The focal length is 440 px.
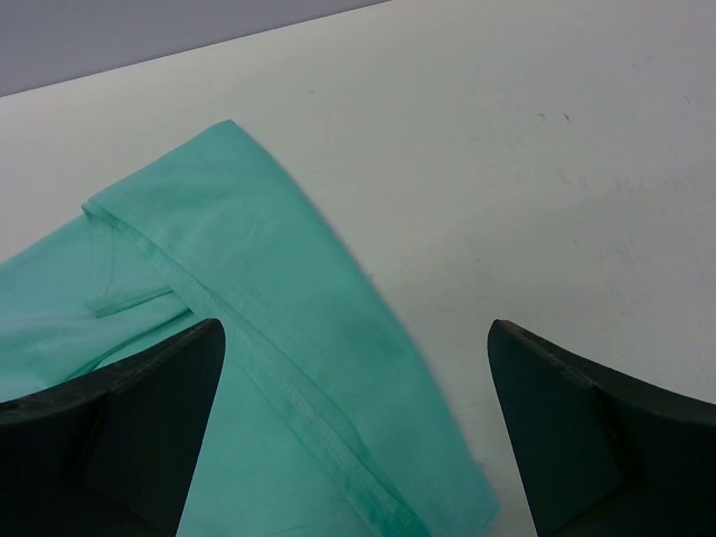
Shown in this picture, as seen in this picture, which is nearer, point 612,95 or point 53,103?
point 612,95

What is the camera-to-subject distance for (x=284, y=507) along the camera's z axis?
0.754 feet

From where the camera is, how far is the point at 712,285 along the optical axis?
241 millimetres

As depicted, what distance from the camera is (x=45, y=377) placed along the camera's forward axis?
0.285 metres

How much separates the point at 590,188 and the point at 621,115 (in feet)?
0.215

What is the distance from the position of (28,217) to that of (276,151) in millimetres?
210

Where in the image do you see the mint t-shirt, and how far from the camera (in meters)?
(258, 291), 0.287 meters

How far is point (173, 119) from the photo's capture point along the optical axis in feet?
1.221

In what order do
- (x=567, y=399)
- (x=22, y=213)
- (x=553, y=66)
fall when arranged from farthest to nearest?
(x=22, y=213) → (x=553, y=66) → (x=567, y=399)

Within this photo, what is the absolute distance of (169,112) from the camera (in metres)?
0.377

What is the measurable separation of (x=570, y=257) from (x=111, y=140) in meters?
0.371

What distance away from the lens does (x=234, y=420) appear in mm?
254

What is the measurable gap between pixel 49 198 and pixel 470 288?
1.115ft

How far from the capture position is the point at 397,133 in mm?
324

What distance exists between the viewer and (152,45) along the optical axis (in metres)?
0.416

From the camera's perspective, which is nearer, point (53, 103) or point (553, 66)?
point (553, 66)

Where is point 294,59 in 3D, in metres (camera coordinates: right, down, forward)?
(-0.053, -0.179, 0.379)

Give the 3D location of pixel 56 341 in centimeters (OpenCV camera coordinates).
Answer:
(-20.3, 5.1, 29.5)
